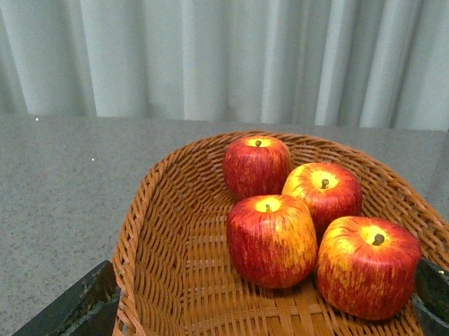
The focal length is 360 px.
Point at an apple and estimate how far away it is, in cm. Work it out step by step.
Location: (271, 237)
Opposite edges: (263, 195), (280, 288)
Apparent size = √((280 − 263)² + (288 − 195)²) = 95 px
Real size ≈ 7.0 cm
Depth = focal length × real size ÷ apparent size = 360 × 7.0 ÷ 95 = 26.5 cm
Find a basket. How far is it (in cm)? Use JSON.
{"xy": [200, 332], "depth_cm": 24.3}
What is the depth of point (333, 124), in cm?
66.2
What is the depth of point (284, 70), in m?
0.617
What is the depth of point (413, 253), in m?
0.230
